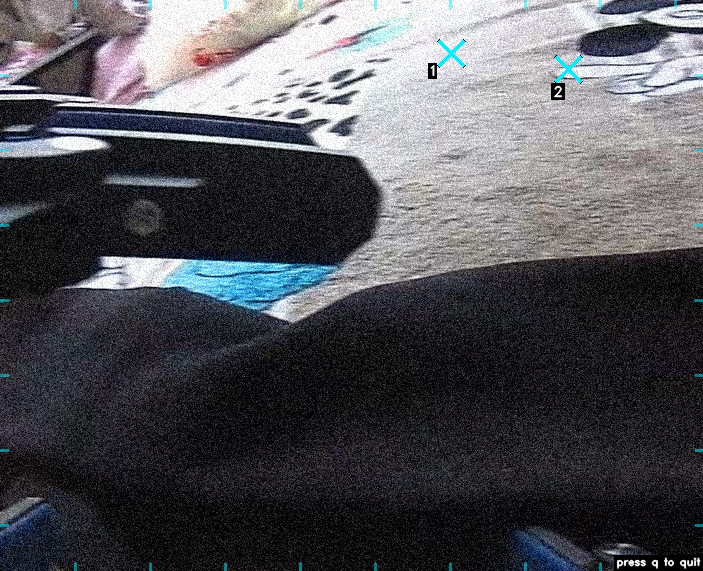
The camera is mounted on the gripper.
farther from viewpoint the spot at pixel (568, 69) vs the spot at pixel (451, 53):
spot at pixel (451, 53)
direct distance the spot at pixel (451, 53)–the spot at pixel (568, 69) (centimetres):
15
